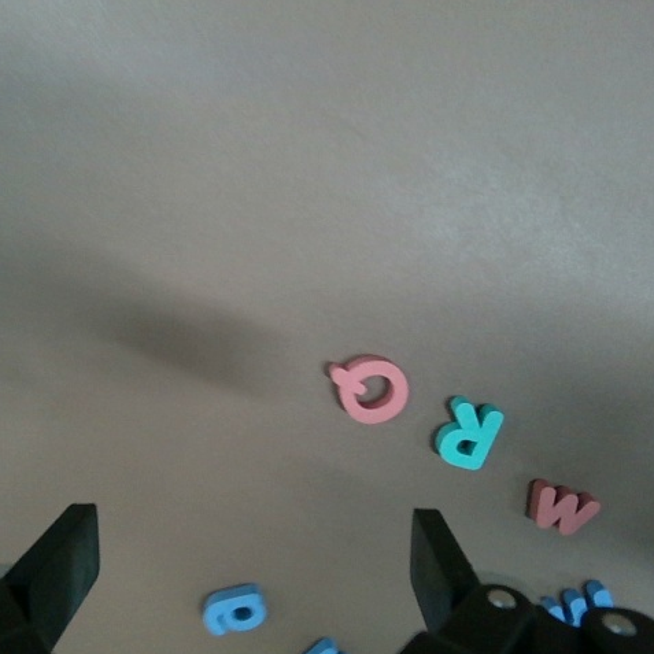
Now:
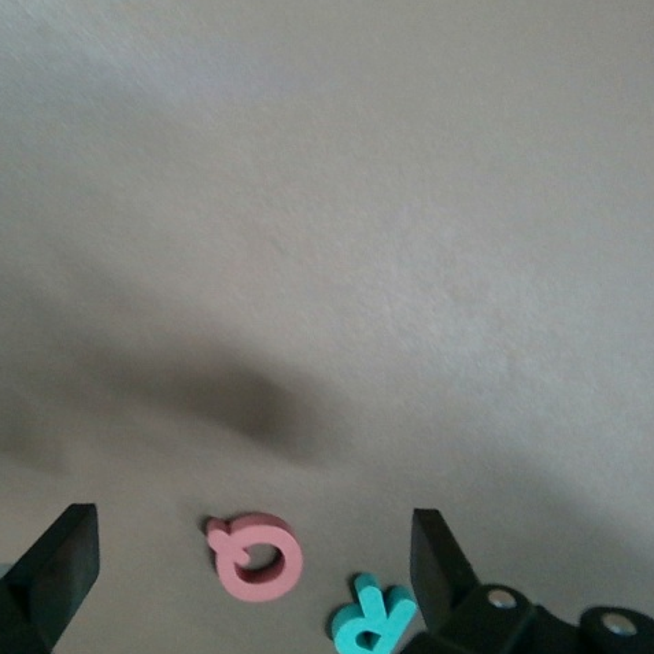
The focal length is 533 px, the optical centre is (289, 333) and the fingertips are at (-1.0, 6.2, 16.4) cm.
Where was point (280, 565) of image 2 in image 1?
[390, 394]
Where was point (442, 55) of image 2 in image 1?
out of view
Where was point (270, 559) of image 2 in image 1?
[381, 390]
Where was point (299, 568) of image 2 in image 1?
[406, 394]
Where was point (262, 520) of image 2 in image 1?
[371, 358]
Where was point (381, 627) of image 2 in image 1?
[476, 435]
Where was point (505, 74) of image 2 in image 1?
out of view
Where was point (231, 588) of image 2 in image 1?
[354, 414]
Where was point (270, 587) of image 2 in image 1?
[385, 411]
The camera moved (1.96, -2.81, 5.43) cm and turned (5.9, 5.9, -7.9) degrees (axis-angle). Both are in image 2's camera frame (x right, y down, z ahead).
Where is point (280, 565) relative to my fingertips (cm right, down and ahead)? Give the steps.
Match in image 1: (390, 394)
Lens distortion: small
Corrected for the turn = (390, 394) rotated by (-5.9, -5.9, 7.9) degrees = (322, 459)
Disparity in y = 459 - 565 = -106 px
Pixels from centre = 459 - 333 = 126 px
Depth = (focal length × move down - pixels from centre × move ahead) / disparity = (533 × (-2.81) - 126 × 5.43) / (-106) = (-1497.73 - 684.18) / (-106) = -2181.91 / (-106) = 20.6 cm
Right of the camera = (x - centre x) × depth / focal length = (280 - 289) × 20.6 / 533 = -0.3 cm
Down from the camera = (y - centre y) × depth / focal length = (565 - 333) × 20.6 / 533 = 9.0 cm
Offset = (right, down, depth) - fingertips = (-0.3, 9.0, 20.6) - (-1.0, 6.2, 16.4) = (0.7, 2.8, 4.2) cm
Between the fingers? no
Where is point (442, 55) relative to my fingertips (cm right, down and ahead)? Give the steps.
Match in image 1: out of view, so can't triangulate
Estimated depth ≈ 17.1 cm
Right of the camera = (x - centre x) × depth / focal length = (442 - 289) × 17.1 / 533 = 4.9 cm
Down from the camera = (y - centre y) × depth / focal length = (55 - 333) × 17.1 / 533 = -8.9 cm
Offset = (right, down, depth) - fingertips = (4.9, -8.9, 17.1) - (-1.0, 6.2, 16.4) = (5.9, -15.1, 0.7) cm
Between the fingers? no
